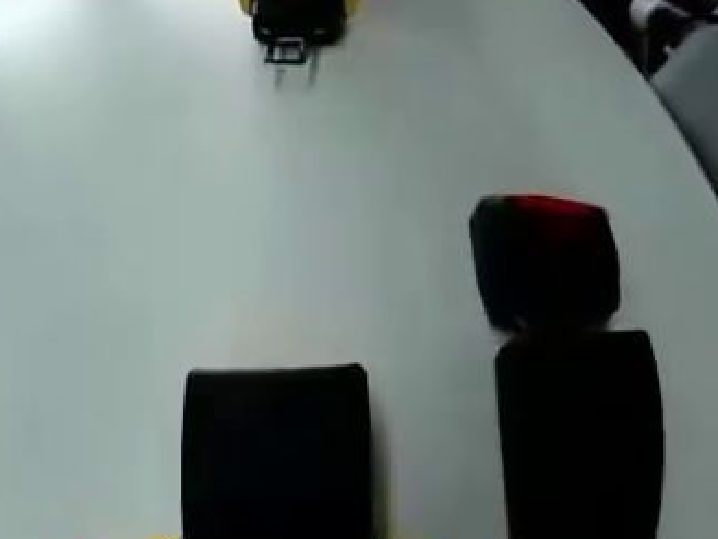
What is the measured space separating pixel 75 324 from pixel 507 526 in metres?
0.166

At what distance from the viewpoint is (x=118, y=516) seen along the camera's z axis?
11.4cm

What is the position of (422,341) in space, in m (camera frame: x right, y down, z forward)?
(0.022, 0.024, 0.153)

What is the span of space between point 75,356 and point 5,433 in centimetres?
4.1

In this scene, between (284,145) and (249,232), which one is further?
(284,145)

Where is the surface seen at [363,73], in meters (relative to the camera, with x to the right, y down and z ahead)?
(0.006, -0.102, 0.225)

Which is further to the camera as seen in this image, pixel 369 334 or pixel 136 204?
pixel 136 204

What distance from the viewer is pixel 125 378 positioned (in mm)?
137

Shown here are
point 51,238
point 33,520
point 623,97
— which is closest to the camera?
point 33,520

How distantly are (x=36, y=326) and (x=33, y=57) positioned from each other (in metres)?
0.225

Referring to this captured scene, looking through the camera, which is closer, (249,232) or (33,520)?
(33,520)

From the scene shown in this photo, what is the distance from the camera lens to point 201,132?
7.76 inches

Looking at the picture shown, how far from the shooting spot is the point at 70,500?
0.372 ft

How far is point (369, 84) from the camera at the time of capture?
221mm

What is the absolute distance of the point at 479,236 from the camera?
0.159 m

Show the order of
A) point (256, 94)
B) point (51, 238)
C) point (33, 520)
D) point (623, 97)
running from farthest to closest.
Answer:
1. point (623, 97)
2. point (256, 94)
3. point (51, 238)
4. point (33, 520)

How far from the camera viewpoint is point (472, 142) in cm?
20.4

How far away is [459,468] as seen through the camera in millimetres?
132

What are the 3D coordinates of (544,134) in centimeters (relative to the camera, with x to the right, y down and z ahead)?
(9.5, -6.9, 21.3)

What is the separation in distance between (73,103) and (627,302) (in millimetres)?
290

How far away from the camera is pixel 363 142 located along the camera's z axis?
19.8 centimetres

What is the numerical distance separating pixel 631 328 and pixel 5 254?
0.265 meters

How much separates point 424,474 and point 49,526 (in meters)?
0.124
